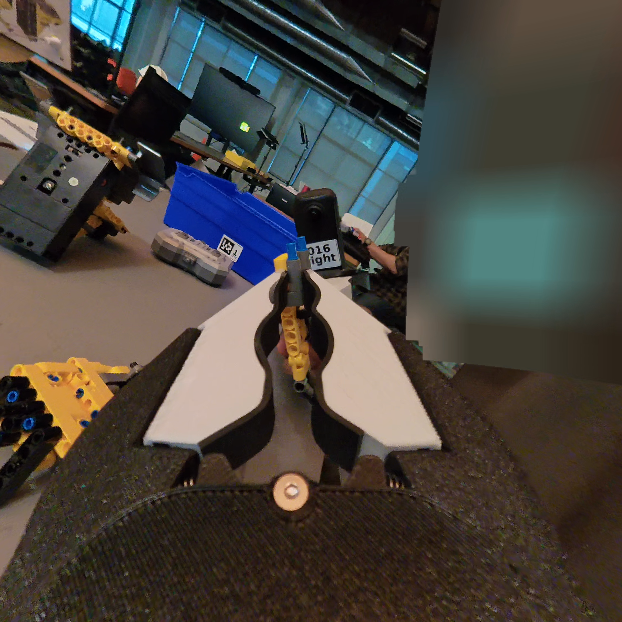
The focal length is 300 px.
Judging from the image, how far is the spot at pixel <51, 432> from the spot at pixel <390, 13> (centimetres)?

approximately 513.0 centimetres

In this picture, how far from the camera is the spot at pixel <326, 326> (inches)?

approximately 3.8 inches

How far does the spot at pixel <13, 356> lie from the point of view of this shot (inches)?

approximately 6.8 inches

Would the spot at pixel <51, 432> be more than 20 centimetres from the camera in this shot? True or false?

false

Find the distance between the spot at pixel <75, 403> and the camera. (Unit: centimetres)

approximately 14.3 centimetres

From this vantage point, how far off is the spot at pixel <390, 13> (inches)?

approximately 140.3 inches

